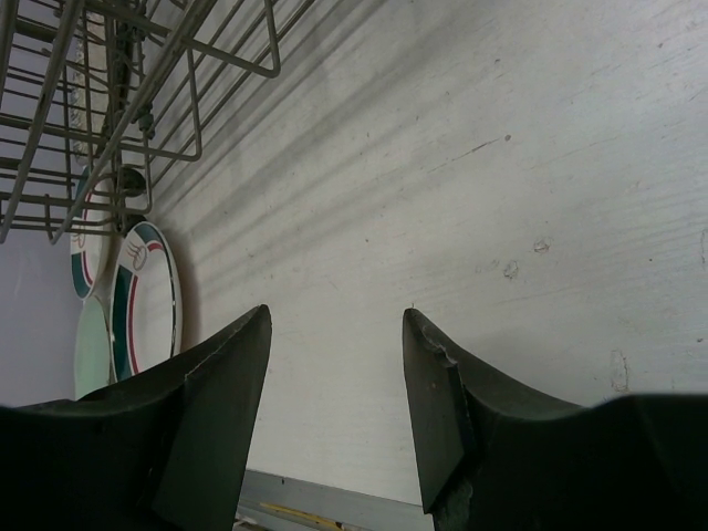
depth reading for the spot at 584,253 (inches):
6.1
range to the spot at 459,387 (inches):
3.2
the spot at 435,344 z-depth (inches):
4.3
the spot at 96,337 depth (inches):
23.9
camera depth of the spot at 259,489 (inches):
12.7
